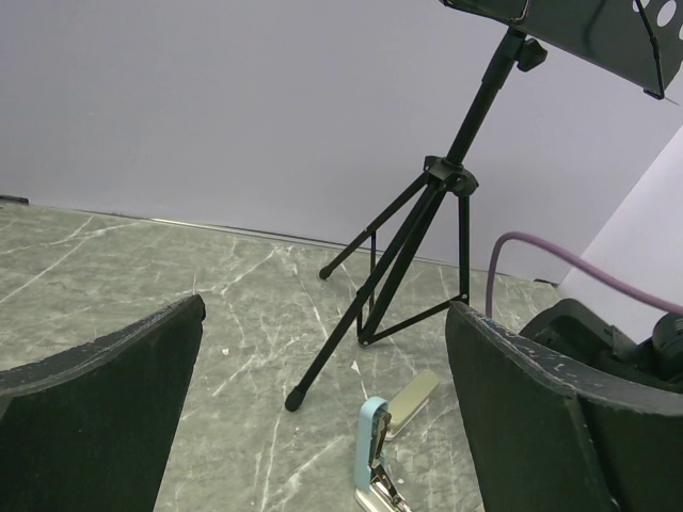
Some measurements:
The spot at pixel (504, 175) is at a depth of 83 cm.
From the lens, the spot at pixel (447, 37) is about 65 cm away.
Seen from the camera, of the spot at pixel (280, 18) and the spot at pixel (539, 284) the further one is the spot at pixel (539, 284).
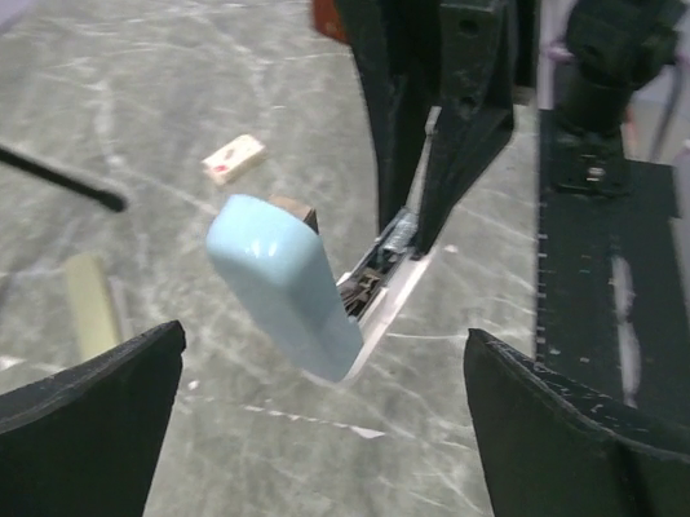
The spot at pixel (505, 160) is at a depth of 51 cm.
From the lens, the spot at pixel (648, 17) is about 39 cm away.
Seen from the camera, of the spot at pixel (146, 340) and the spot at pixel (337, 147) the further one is the spot at pixel (337, 147).
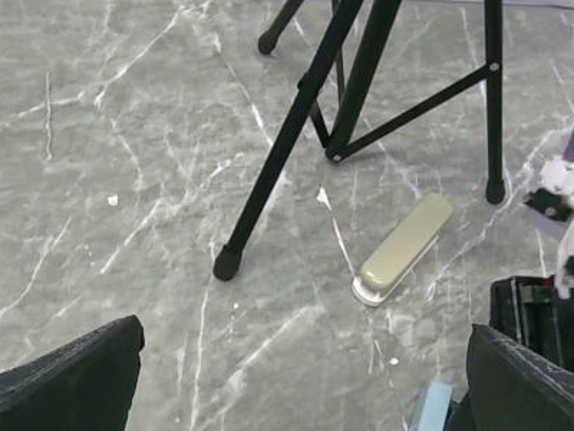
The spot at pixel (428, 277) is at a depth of 47 cm.
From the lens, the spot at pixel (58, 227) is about 44 cm away.
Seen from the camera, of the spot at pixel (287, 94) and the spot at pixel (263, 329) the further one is the spot at pixel (287, 94).
